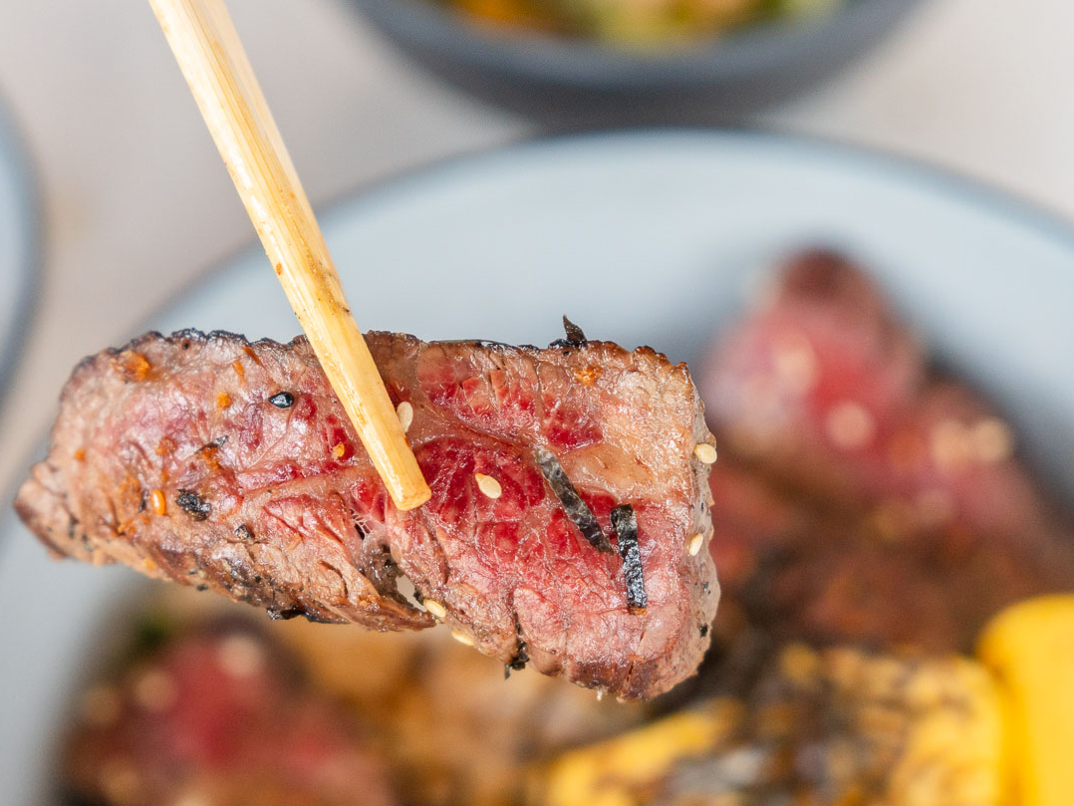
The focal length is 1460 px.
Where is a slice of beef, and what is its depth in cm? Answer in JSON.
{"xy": [333, 529], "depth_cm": 13.2}
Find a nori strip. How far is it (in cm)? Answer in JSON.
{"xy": [631, 556], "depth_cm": 12.8}
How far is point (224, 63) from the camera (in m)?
0.12
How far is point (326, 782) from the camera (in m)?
0.20
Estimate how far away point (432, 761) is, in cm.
20.8
